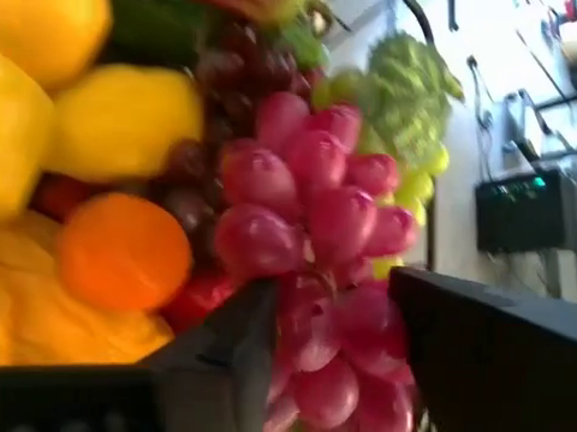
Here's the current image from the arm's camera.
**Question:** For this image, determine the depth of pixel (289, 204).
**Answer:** About 10.2 cm

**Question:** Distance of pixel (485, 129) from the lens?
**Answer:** About 285.1 cm

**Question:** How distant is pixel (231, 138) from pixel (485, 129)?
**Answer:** About 312.9 cm

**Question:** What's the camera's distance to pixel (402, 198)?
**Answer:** About 16.9 cm

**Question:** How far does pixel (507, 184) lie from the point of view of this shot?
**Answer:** About 252.6 cm

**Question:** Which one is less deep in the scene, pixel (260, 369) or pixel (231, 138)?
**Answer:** Pixel (260, 369)

